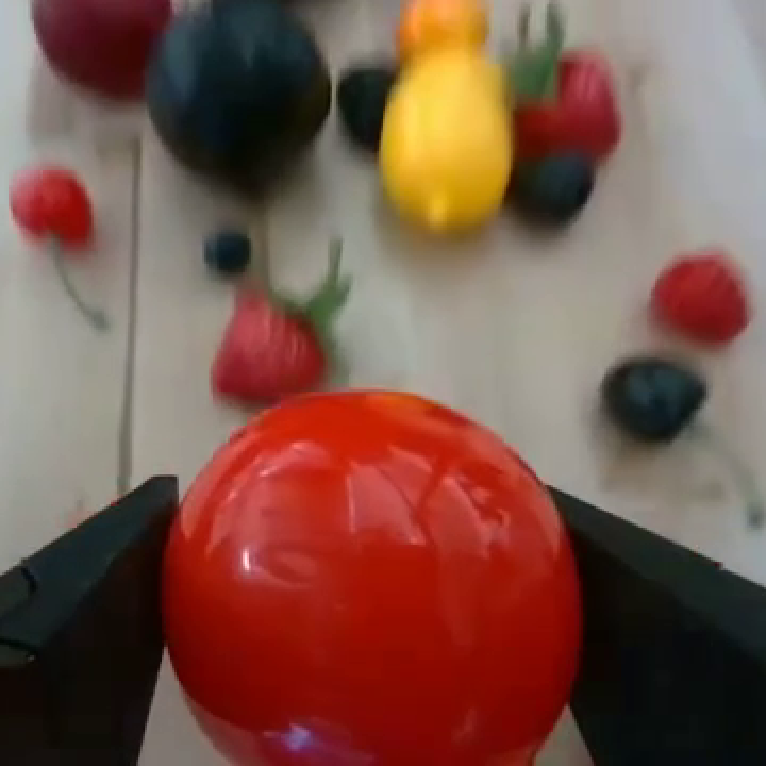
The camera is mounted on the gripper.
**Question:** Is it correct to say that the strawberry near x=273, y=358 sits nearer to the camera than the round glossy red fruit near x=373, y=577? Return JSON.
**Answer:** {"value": "no"}

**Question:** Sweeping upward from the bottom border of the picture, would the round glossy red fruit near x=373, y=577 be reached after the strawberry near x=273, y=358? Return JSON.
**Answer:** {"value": "no"}

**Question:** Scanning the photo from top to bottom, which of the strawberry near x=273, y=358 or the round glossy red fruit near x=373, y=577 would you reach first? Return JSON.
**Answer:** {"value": "the strawberry"}

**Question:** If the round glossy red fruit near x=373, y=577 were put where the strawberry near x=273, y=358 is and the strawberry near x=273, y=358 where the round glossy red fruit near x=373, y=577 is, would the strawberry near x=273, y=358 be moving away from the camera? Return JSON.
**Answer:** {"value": "no"}

